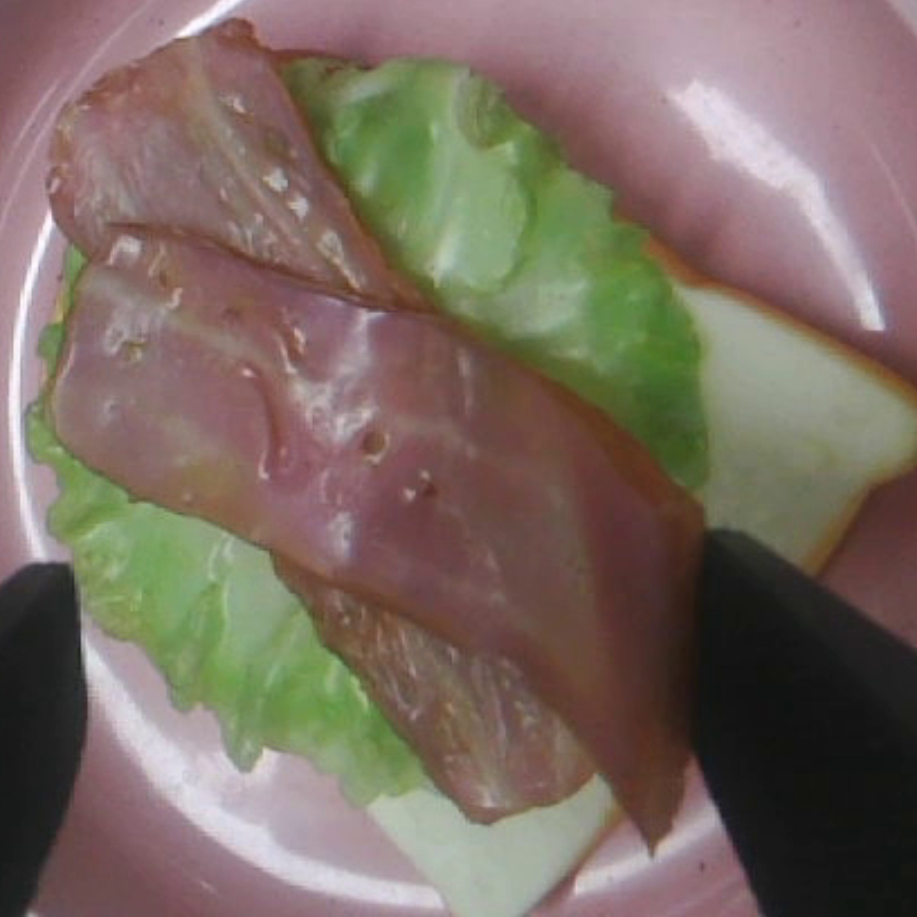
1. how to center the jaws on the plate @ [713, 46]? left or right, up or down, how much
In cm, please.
Right: 5.6 centimetres, up: 5.2 centimetres.
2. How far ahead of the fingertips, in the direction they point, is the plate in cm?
Approx. 7.7 centimetres.
